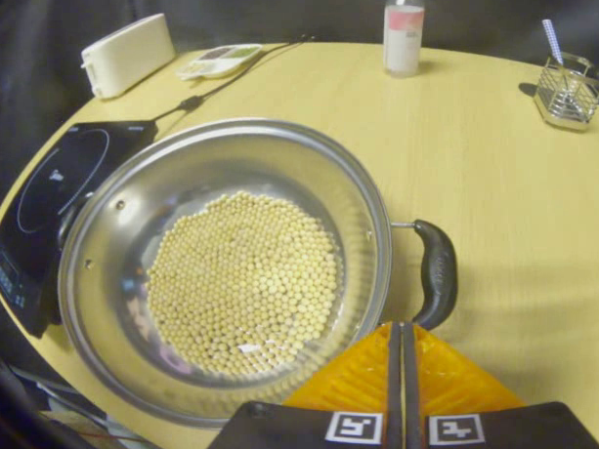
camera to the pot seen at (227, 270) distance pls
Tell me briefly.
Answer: The range from the camera to the pot seen at (227, 270) is 11 in.
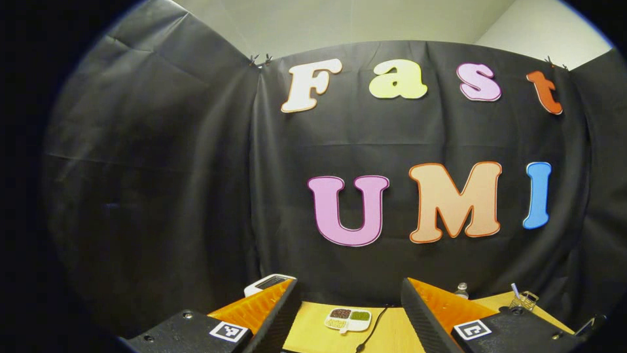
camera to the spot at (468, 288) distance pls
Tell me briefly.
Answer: The range from the camera to the spot at (468, 288) is 21 in.
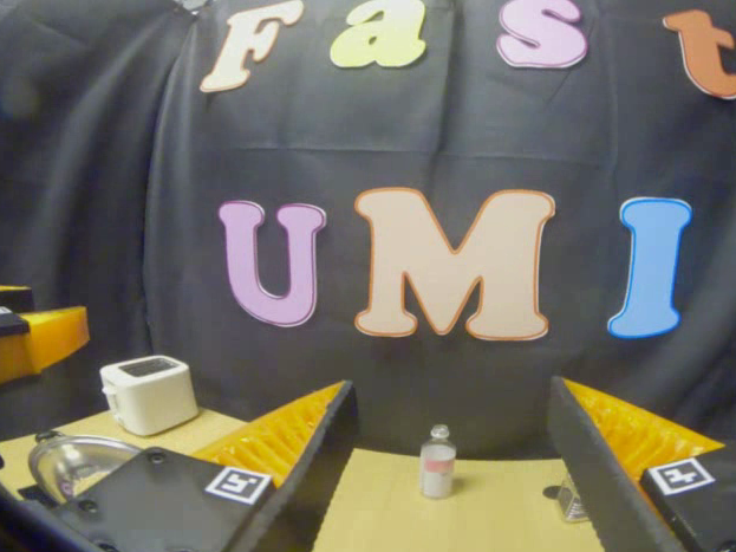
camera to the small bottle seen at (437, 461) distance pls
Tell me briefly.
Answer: The range from the camera to the small bottle seen at (437, 461) is 22 in.
